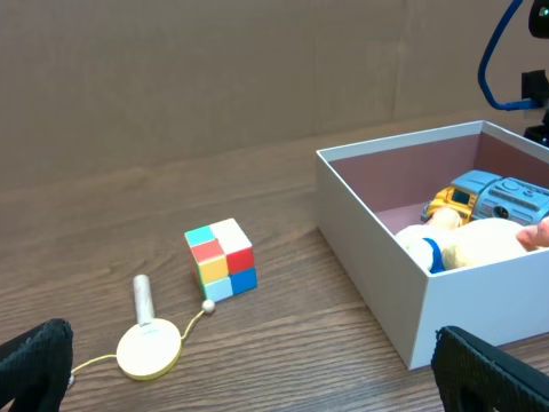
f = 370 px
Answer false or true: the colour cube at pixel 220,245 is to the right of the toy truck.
False
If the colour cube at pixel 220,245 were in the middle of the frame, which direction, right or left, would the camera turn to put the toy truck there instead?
Right
